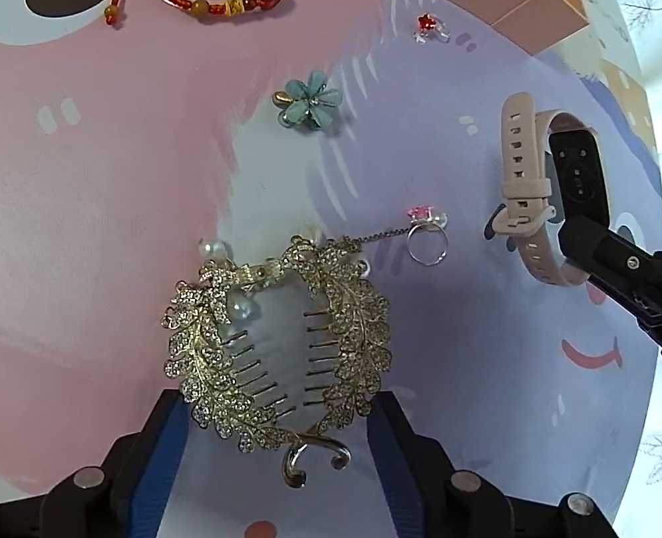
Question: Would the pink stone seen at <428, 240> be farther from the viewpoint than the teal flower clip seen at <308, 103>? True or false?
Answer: true

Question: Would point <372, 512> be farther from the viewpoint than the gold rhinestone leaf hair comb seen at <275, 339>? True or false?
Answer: true

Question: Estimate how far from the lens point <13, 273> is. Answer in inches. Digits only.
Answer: 4.1

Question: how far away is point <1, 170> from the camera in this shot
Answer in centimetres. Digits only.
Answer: 10.3

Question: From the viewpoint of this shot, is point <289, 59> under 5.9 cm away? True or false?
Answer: false

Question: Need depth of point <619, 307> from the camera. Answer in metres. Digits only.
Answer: 0.226

